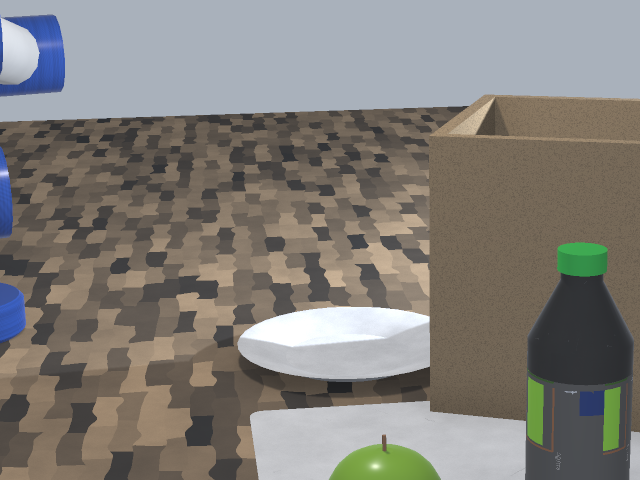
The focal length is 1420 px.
Estimate the camera's range to the bottle at (579, 376). No need to be exact. Answer: Approximately 85cm
I need to know: is the plate at (340, 343) nearer the camera than pixel (543, 272) is? Answer: Nope
Say the depth of pixel (16, 377). No need to be exact. Answer: Approximately 121cm
need distance the bottle at (579, 376) to the plate at (340, 343)
No need to be exact. Answer: Approximately 44cm
How far away from the viewer does pixel (161, 363) sit? No need to be exact. Answer: Approximately 124cm
How far from the camera would you say pixel (27, 397) is? No need to be exact. Answer: Approximately 117cm
How far is pixel (420, 262) from where the picture was taken? No need to be exact. Answer: Approximately 154cm
What is the depth value of pixel (622, 279)? No need to be exact. Answer: Approximately 104cm
